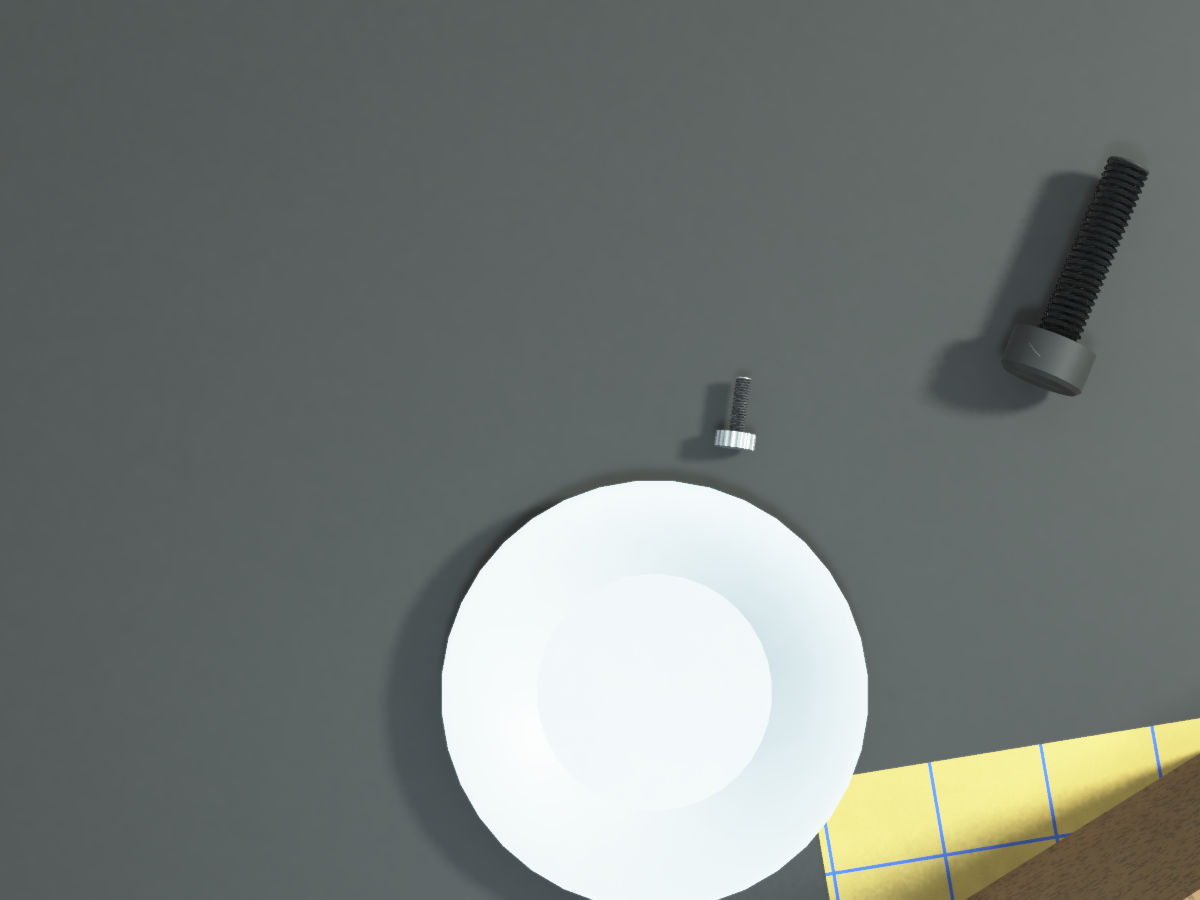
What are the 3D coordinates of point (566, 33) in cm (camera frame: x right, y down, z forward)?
(-1.2, -15.2, 84.5)

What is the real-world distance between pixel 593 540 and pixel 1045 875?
0.19m

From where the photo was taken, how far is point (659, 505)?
819 millimetres

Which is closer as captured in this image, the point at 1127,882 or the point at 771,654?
the point at 1127,882

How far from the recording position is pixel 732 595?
826 mm

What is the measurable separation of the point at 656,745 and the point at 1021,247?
0.22 m

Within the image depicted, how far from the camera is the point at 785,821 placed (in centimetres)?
81.3

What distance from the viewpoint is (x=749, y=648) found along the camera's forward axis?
2.712ft

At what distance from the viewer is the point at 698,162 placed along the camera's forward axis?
33.12 inches

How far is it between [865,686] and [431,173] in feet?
0.79

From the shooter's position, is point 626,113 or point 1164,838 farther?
point 626,113

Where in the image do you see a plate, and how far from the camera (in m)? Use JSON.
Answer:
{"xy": [654, 693], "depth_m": 0.826}

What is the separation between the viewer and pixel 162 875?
0.83 m

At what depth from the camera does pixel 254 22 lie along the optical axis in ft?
2.78

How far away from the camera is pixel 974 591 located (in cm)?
83.1

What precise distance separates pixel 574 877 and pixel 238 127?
0.29 meters

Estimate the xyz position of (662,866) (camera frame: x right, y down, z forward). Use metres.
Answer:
(0.022, 0.146, 0.814)
